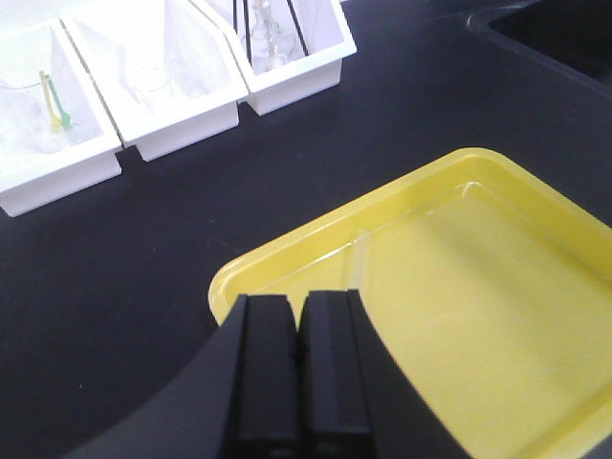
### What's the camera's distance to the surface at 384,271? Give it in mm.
It's about 442 millimeters away.

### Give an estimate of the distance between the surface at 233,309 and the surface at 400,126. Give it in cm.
It's about 51.5 centimeters.

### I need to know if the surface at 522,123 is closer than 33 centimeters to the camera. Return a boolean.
false

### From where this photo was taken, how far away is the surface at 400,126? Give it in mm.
Maybe 587 millimeters.

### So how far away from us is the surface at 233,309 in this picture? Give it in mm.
Close to 109 millimeters.

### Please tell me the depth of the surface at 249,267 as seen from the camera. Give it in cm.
Approximately 42.2 centimeters.

